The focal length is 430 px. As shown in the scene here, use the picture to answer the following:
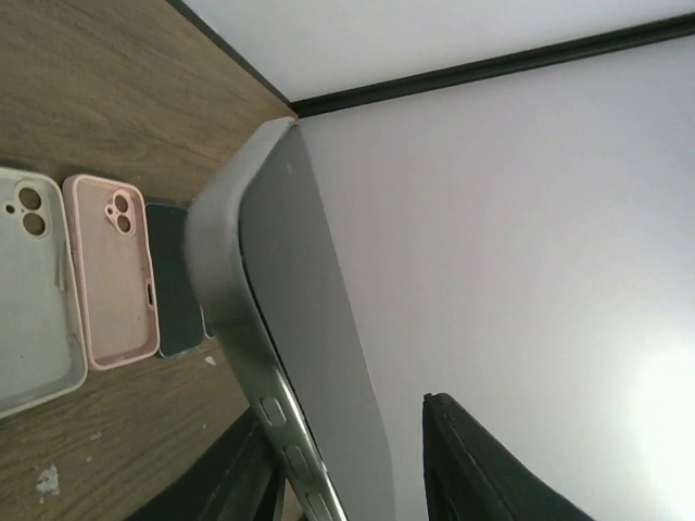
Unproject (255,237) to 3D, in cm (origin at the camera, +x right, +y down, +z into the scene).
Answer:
(-1.5, -0.4, 6.5)

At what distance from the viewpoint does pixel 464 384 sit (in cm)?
87.3

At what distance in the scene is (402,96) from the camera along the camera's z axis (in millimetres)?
884

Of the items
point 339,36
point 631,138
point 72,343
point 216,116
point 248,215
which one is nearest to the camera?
point 248,215

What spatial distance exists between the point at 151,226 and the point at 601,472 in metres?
0.905

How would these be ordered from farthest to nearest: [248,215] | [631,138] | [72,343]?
[631,138], [72,343], [248,215]

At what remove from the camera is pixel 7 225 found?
271mm

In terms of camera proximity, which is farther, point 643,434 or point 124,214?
point 643,434

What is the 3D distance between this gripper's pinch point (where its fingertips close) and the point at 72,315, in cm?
29.3

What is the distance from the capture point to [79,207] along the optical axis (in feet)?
1.069

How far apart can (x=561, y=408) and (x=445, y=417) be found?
2.910ft

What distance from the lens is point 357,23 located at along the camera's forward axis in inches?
25.54

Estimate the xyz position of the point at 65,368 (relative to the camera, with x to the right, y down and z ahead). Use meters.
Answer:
(-0.202, 0.074, 0.297)

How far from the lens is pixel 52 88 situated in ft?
1.052

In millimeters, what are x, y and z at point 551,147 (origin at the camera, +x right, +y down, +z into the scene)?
(389, -229, 824)

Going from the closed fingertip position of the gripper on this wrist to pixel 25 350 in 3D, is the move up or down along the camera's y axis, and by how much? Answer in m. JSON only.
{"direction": "down", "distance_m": 0.021}

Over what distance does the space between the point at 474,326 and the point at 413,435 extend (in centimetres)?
26.8

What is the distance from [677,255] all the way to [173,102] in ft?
2.858

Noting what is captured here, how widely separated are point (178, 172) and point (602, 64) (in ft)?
2.603

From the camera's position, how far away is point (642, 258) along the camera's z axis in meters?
0.790

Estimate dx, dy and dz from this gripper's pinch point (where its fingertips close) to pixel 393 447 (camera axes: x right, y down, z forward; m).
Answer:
(0.089, 0.360, 0.816)

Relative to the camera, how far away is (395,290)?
2.949 ft

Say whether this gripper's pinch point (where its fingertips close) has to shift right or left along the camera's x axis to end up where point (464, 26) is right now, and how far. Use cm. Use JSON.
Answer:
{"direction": "right", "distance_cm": 18.6}

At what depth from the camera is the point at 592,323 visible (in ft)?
2.669

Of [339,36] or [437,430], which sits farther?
[339,36]

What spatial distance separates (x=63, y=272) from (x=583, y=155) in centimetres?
85.5

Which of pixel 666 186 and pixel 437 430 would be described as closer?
pixel 437 430
